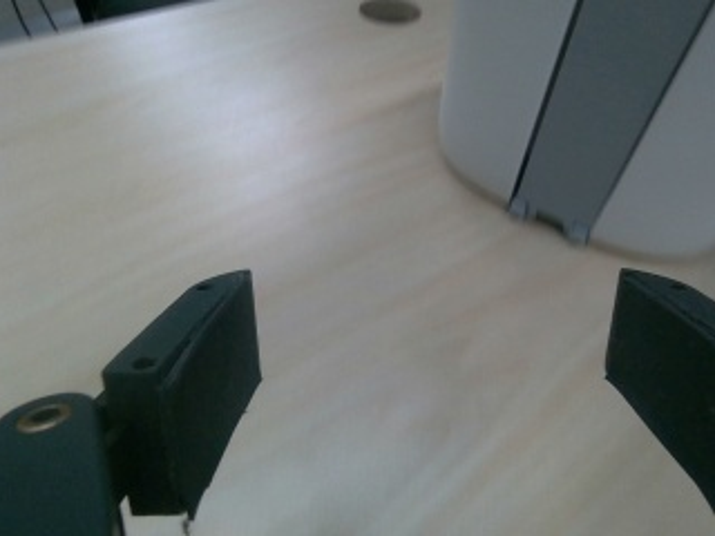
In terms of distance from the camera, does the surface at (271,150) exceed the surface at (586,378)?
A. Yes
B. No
A
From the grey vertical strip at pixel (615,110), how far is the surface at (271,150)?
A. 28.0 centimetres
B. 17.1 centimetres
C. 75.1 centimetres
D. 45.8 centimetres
B
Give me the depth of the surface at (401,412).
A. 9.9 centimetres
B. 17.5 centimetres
B
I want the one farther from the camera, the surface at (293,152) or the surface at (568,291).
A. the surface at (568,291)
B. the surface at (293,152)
B
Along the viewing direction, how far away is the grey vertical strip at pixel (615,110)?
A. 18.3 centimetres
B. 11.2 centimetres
A
